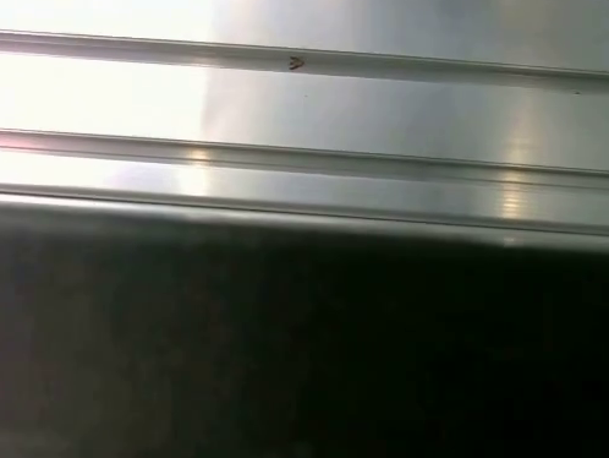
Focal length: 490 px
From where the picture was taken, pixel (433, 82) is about 193 millimetres away.
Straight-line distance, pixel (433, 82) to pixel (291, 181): 70 millimetres.
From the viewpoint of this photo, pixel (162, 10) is 197 millimetres away.
